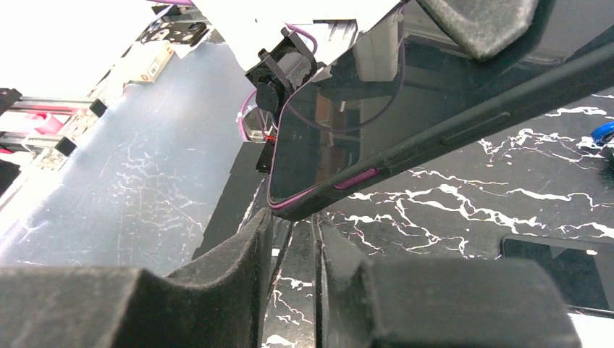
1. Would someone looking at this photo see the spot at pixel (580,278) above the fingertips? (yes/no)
no
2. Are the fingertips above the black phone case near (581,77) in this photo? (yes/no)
no
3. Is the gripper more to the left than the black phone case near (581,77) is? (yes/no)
yes
